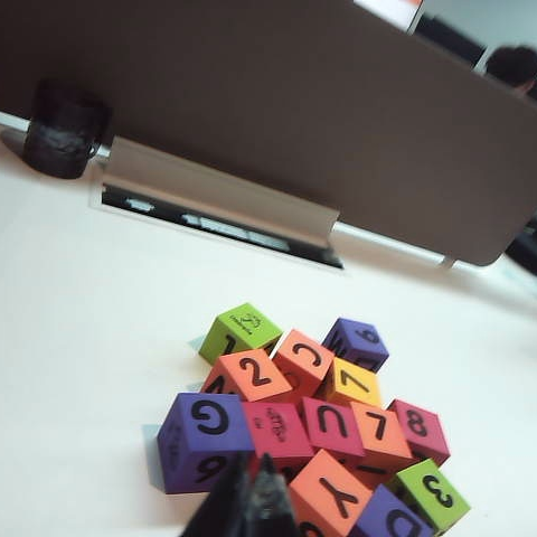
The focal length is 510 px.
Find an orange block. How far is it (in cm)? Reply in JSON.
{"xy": [247, 374], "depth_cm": 42.9}
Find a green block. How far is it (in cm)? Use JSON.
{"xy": [242, 329], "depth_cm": 47.7}
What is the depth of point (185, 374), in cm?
46.6
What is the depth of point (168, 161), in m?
0.715
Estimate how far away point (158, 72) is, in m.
0.675
